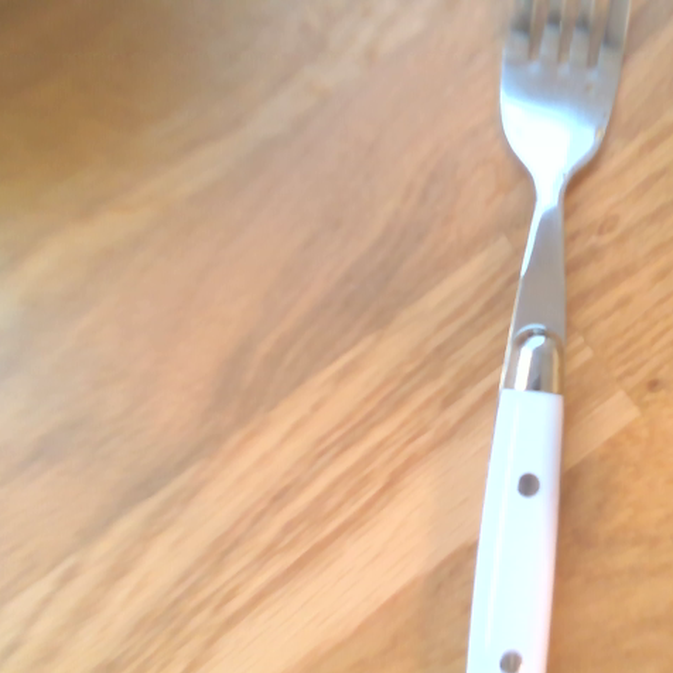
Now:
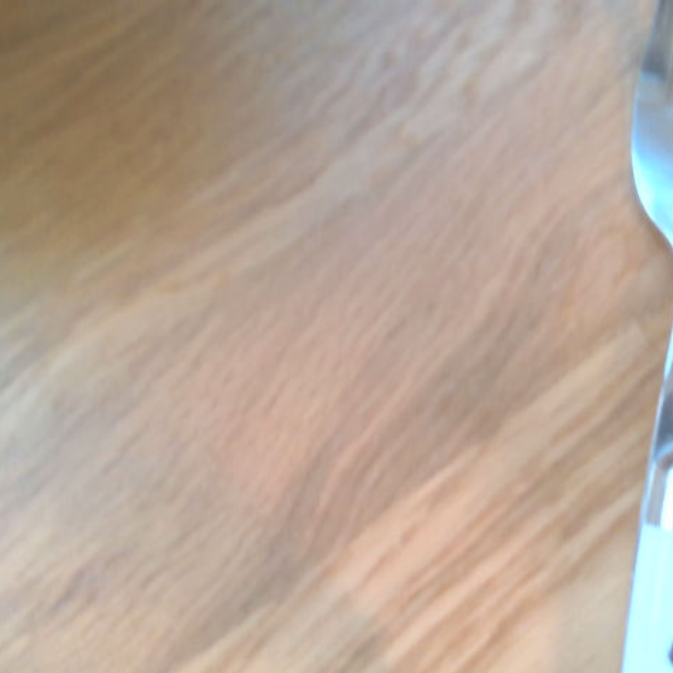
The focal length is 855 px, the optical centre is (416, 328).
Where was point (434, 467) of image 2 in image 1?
[339, 351]
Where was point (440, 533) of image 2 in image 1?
[343, 404]
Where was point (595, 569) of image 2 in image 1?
[470, 431]
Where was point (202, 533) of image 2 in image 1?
[148, 405]
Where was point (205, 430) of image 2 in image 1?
[151, 322]
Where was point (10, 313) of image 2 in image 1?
out of view
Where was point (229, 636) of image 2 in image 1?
[169, 488]
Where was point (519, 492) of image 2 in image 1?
[408, 371]
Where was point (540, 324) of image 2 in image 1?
[426, 237]
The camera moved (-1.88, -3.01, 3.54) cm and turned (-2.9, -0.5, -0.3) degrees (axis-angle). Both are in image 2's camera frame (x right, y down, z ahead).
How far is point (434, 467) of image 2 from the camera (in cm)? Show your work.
In image 1: (339, 351)
Lens distortion: small
With the camera's turn undone = (339, 351) rotated by (2.9, 0.5, 0.3) degrees = (347, 307)
Parallax in y = 307 - 467 = -160 px
Pixels from centre = 307 - 328 = -21 px
Depth = (focal length · move down - pixels from centre · move ahead) / parallax = (855 · (-3.01) - (-21) · 3.54) / (-160) = (-2573.55 - (-74.34)) / (-160) = -2499.21 / (-160) = 15.6 cm
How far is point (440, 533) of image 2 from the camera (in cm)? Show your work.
In image 1: (343, 404)
Lens distortion: small
With the camera's turn undone = (343, 404) rotated by (2.9, 0.5, 0.3) degrees = (350, 360)
Parallax in y = 360 - 533 = -173 px
Pixels from centre = 360 - 328 = 32 px
Depth = (focal length · move down - pixels from centre · move ahead) / parallax = (855 · (-3.01) - 32 · 3.54) / (-173) = (-2573.55 - 113.28) / (-173) = -2686.83 / (-173) = 15.5 cm
